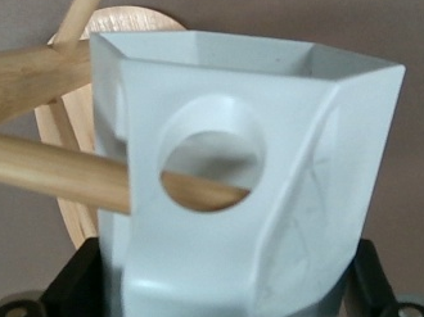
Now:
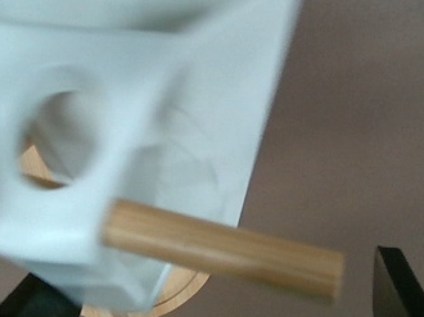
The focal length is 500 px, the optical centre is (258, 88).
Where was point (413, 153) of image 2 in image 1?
out of view
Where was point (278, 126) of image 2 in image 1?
hidden
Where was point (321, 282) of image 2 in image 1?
moved
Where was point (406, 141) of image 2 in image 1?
out of view
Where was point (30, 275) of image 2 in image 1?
on the gripper
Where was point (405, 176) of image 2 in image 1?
out of view
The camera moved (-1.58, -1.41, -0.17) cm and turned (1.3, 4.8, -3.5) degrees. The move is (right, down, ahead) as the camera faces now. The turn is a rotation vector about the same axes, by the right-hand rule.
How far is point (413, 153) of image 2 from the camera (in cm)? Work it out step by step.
Same point in image 1: out of view, so can't triangulate
Depth ≈ 40.1 cm
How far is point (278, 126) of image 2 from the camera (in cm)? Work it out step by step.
Same point in image 1: hidden, so can't triangulate
Depth ≈ 37.9 cm
